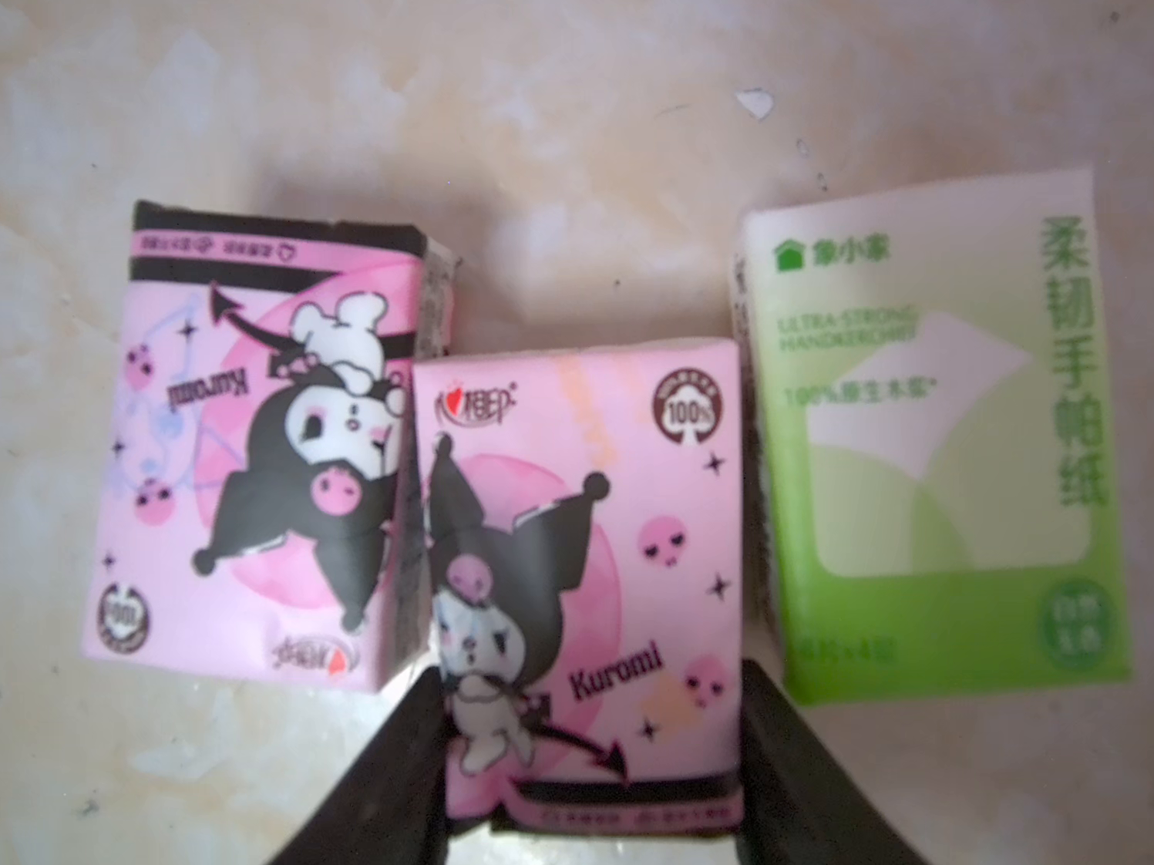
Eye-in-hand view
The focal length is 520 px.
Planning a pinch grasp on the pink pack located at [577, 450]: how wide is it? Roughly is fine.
2in
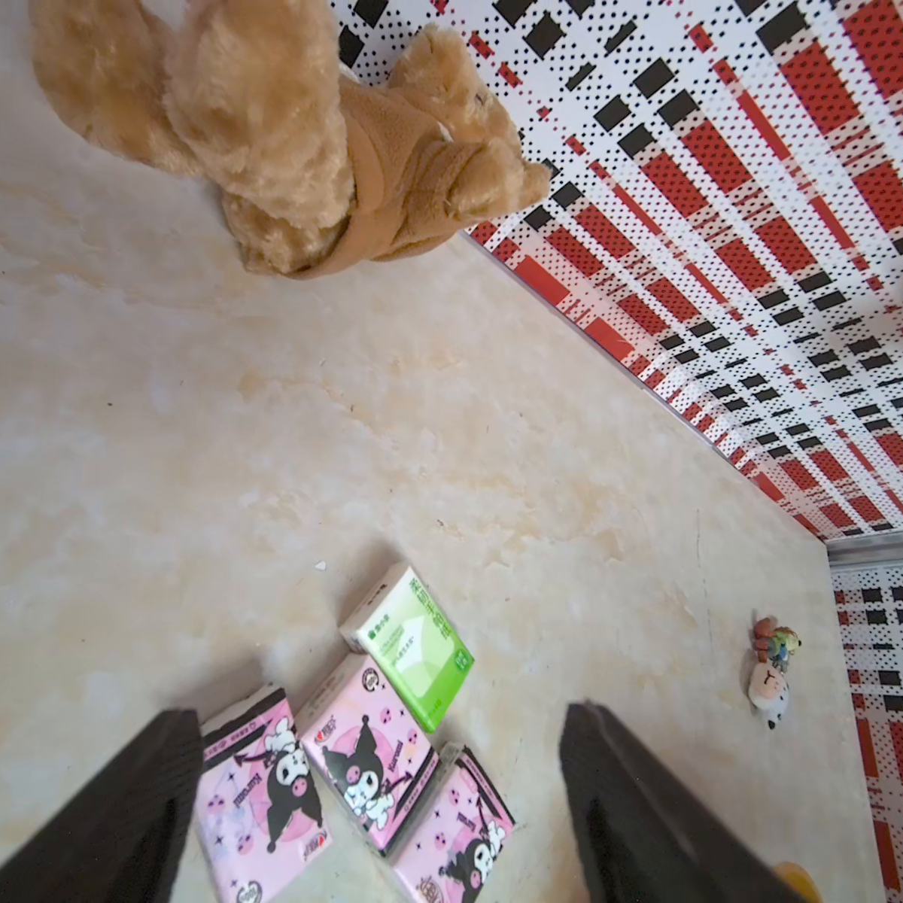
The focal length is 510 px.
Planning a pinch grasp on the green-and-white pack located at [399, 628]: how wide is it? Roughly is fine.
2in
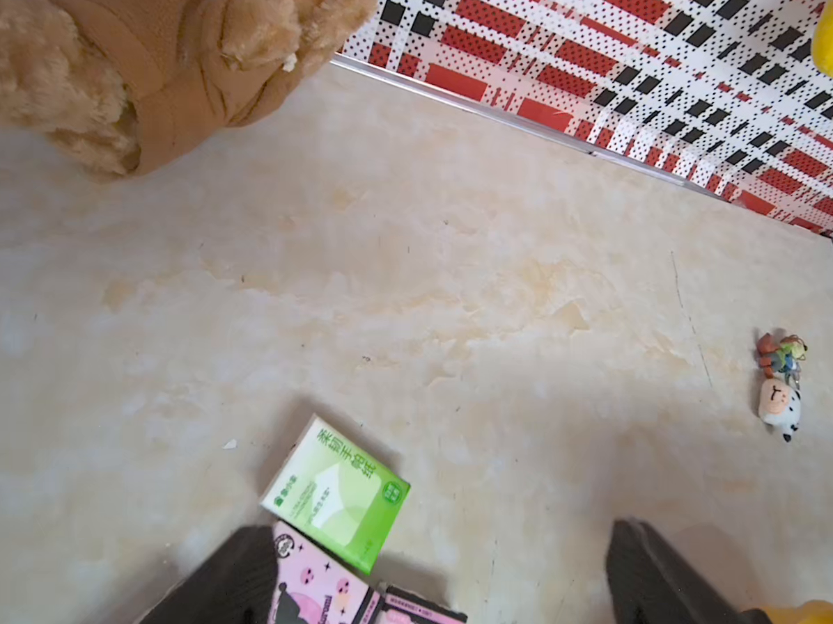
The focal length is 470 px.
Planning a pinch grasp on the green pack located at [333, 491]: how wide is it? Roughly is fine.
3in
